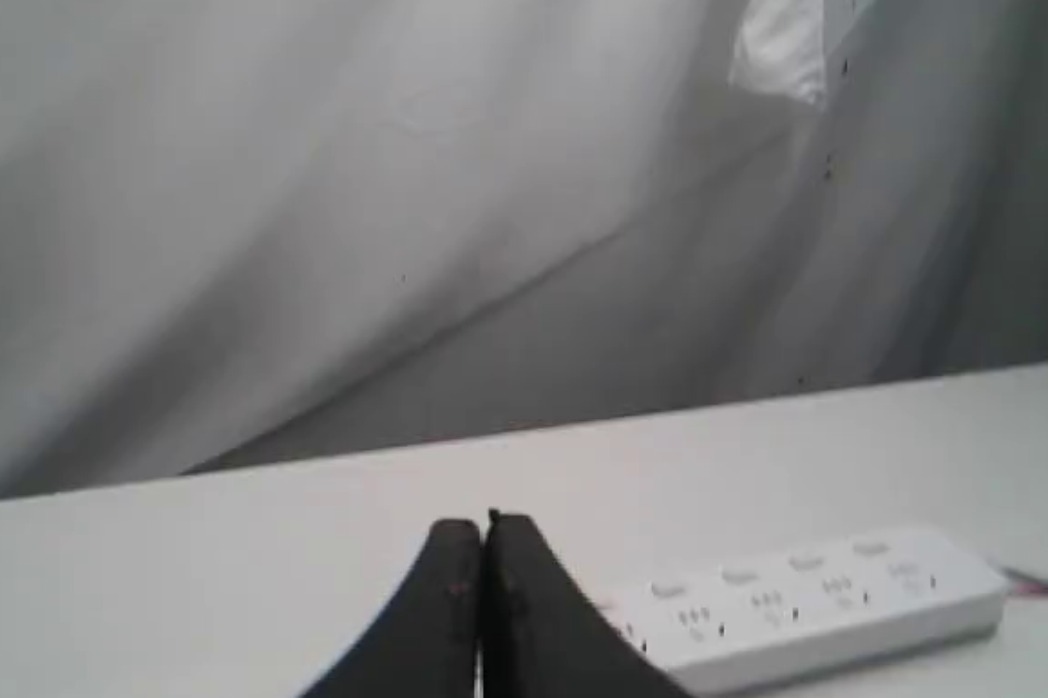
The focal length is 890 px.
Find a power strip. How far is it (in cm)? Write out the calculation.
Pixel: (804, 612)
Endpoints: (794, 548), (818, 672)
Span in pixels = √((818 − 794)² + (672 − 548)²) = 126 px
Actual span ≈ 6.8 cm
Depth = focal length × actual span / span in pixels = 890 × 6.8 / 126 = 48.0 cm
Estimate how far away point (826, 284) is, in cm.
100.7
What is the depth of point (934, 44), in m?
0.957
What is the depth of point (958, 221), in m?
1.050
